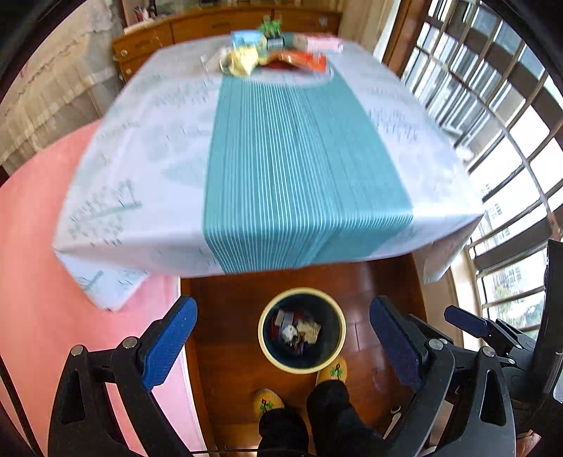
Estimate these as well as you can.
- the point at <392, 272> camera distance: 89 centimetres
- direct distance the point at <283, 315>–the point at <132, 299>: 54 centimetres
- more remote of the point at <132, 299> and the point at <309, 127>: The point at <132, 299>
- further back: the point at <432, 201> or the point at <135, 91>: The point at <135, 91>
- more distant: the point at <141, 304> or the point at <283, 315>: The point at <283, 315>
